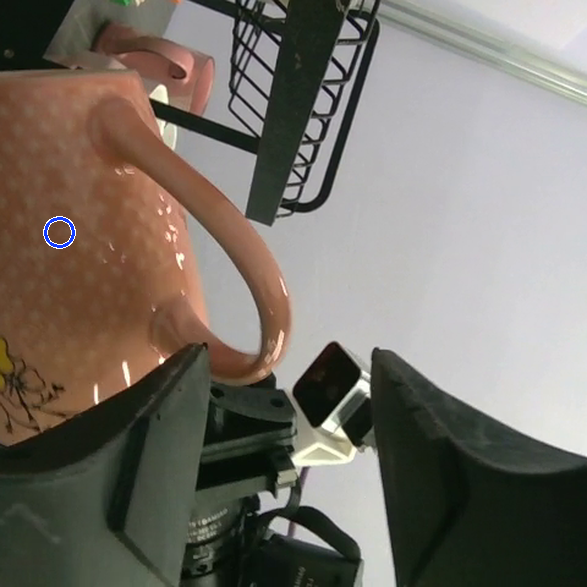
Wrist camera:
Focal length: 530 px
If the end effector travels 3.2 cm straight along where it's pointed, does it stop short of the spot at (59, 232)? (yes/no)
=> no
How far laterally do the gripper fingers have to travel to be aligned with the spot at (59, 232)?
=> 6.0 cm to the left
